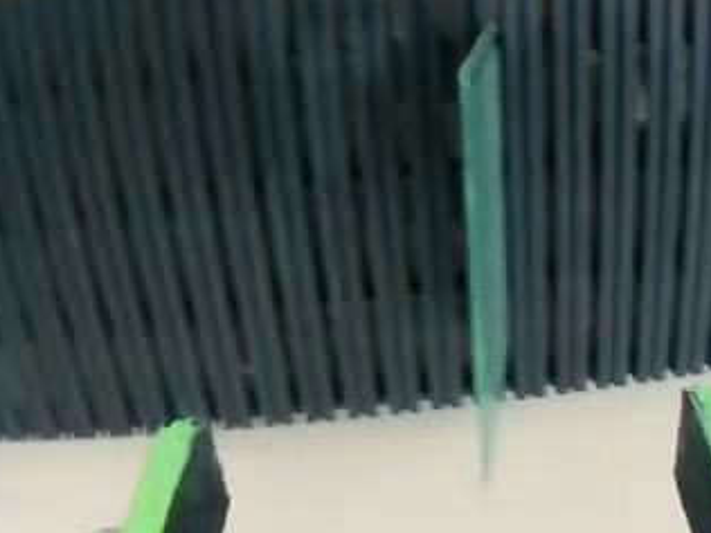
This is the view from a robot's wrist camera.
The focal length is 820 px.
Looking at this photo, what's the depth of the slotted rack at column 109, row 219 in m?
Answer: Somewhere near 0.27 m.
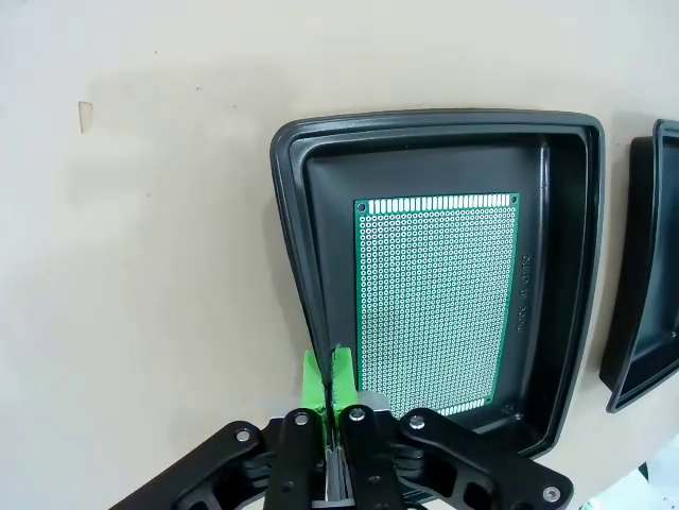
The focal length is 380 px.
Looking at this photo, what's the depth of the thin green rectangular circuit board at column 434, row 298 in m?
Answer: Somewhere near 0.16 m.
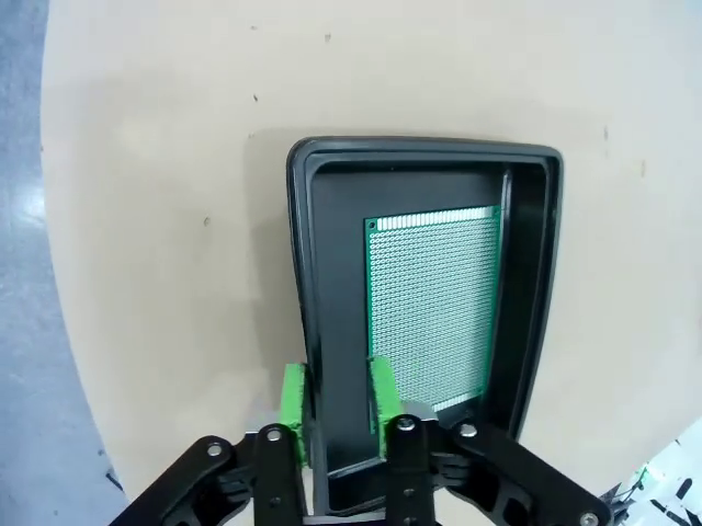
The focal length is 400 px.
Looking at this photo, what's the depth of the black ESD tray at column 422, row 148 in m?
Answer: Somewhere near 0.14 m.
